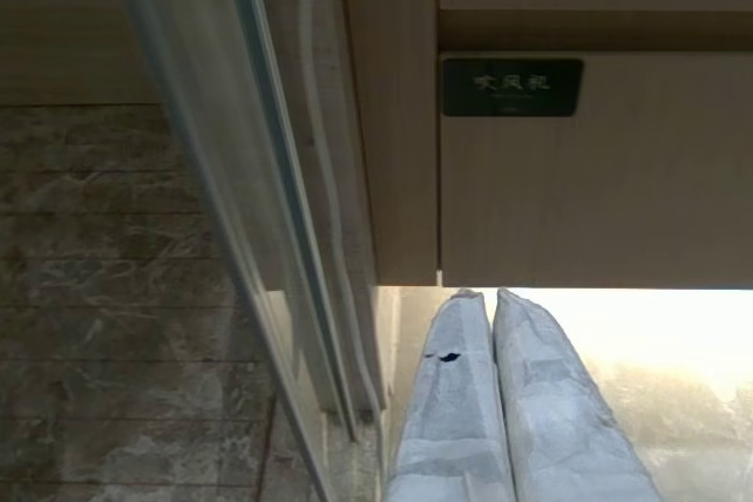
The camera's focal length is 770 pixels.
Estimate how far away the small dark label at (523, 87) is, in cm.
51.7
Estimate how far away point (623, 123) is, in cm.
54.0
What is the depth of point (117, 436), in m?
0.81
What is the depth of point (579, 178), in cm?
58.6
